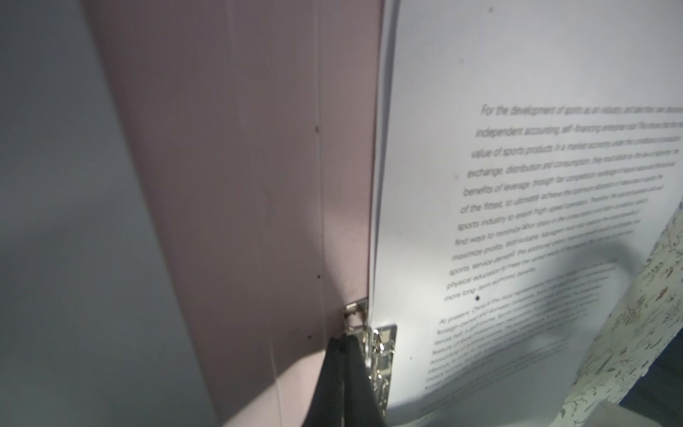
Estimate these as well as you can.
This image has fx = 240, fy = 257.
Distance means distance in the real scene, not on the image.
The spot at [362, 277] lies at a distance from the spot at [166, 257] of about 6.0 centimeters.
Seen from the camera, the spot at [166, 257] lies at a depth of 6.3 centimeters.
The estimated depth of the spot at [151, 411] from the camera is 7.8 centimeters.
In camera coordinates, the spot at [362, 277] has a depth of 8.7 centimeters.
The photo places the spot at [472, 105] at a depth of 7.3 centimeters.
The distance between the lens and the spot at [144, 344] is 6.9 centimeters.
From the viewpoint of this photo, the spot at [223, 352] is 7.9 centimeters away.
